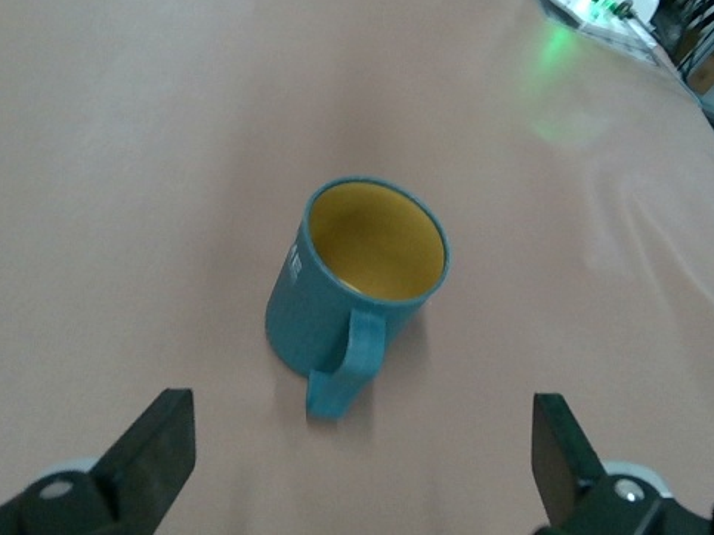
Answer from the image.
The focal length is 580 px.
what length is the cup
In cm, please. Number only.
=> 11.7
Check whether the width of the cup is under 11 centimetres. Yes or no?
=> Yes.
How far away from the viewer does the cup sit (cm)? Number only.
=> 33.4
